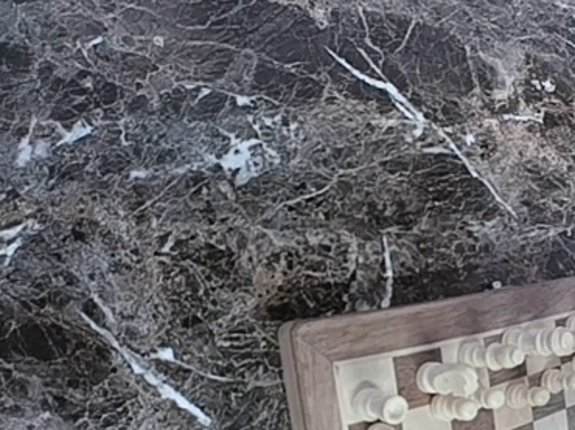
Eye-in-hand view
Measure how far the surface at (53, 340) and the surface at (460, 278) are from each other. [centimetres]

23.9 cm

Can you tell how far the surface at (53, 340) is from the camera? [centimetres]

24.2 cm

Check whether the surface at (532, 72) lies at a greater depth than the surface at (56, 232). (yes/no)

yes

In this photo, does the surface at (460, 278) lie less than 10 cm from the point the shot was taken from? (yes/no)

no

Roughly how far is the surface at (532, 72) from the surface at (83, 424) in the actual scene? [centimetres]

39.5 cm

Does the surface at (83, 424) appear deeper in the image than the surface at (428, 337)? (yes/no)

no

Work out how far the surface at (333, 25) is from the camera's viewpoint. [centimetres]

33.2 cm

